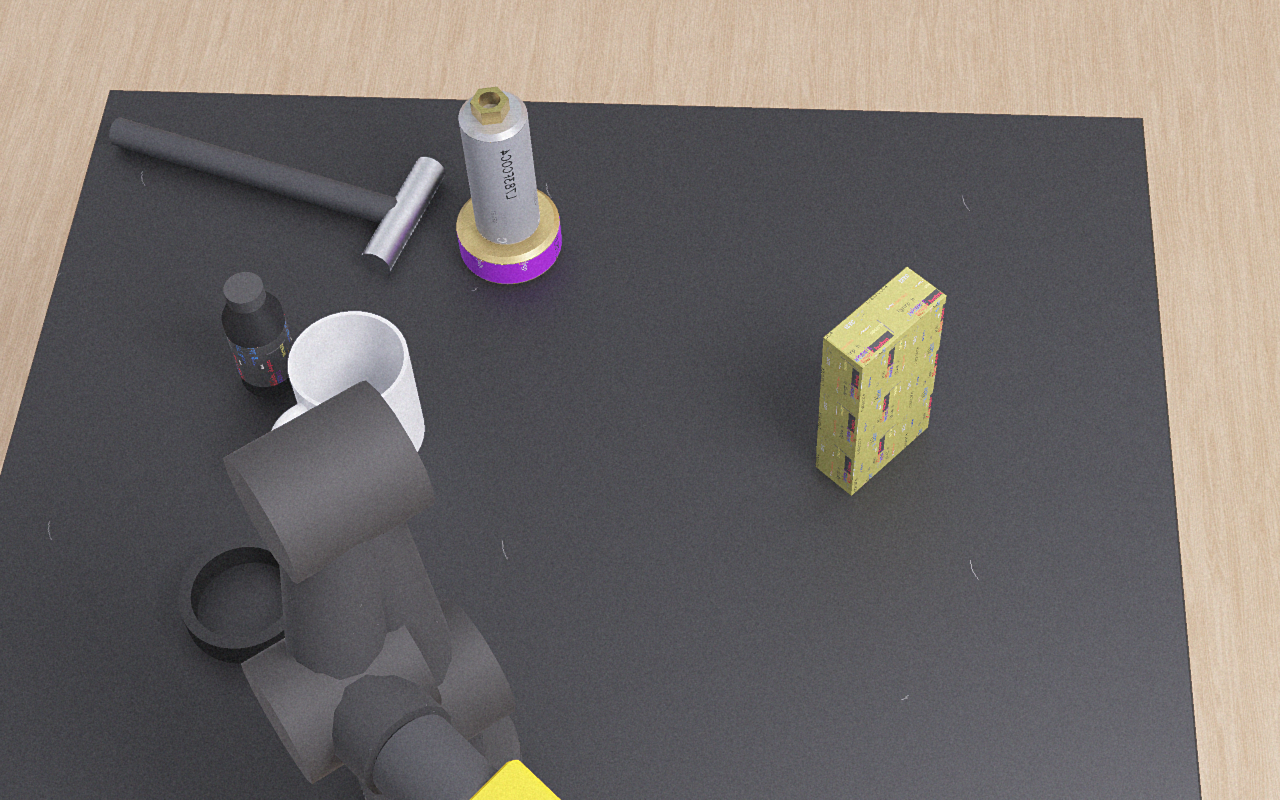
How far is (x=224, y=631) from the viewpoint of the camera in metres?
1.54

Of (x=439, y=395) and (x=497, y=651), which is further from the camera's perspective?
(x=439, y=395)

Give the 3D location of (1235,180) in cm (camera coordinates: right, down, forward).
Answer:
(81.1, -29.9, 282.3)

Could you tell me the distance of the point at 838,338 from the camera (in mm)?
1454

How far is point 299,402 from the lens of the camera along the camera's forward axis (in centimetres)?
155.2

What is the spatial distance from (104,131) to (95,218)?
0.323ft

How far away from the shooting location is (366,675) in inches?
49.81

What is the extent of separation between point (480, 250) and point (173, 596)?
1.217 feet

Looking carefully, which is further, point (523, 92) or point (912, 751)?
point (523, 92)

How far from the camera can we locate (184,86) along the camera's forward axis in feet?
9.82

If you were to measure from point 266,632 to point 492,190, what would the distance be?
38.7 cm

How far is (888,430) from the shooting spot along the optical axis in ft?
5.10

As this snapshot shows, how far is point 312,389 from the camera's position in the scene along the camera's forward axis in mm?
1611

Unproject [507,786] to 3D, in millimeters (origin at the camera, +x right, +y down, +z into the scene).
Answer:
(-77, 224, 1200)

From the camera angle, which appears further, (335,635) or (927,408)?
(927,408)

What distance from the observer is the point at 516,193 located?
1.63 m

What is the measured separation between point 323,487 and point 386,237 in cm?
54.8
